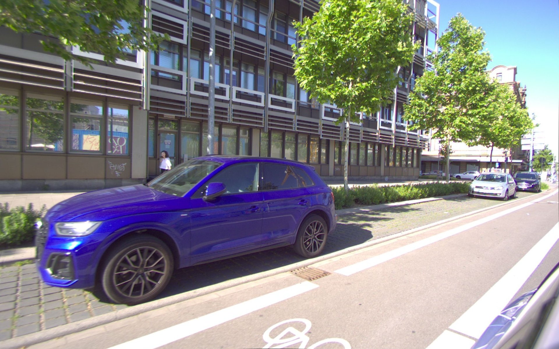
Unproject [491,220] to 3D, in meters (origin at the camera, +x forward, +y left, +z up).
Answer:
(8.95, -6.67, -1.45)

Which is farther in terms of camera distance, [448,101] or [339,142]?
[339,142]

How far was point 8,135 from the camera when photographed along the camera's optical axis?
9901 millimetres

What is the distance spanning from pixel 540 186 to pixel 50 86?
104 ft

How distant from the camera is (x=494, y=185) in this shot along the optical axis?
50.8 feet

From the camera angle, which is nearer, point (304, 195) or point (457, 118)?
point (304, 195)

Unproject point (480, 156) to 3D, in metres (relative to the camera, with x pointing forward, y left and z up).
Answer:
(52.26, -37.05, 2.50)

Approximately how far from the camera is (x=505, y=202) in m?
13.7

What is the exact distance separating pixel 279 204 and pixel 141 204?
1954mm

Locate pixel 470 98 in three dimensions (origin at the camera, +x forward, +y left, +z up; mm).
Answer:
(15926, -10733, 3864)

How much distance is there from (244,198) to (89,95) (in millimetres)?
10270

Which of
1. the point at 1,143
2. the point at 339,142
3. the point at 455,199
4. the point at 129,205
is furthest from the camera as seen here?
the point at 339,142

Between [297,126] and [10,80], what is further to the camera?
[297,126]

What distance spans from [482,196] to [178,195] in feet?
60.2

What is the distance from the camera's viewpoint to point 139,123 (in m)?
12.3

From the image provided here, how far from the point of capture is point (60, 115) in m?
10.8

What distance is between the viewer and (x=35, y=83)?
929 centimetres

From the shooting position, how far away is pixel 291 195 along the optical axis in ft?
15.1

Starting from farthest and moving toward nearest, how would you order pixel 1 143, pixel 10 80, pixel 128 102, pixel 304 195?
pixel 128 102 → pixel 1 143 → pixel 10 80 → pixel 304 195

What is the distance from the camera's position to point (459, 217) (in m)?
9.43

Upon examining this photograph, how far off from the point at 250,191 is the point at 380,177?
2600cm

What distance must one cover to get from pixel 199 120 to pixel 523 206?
16.4 metres

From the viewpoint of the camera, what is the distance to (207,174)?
3883 millimetres
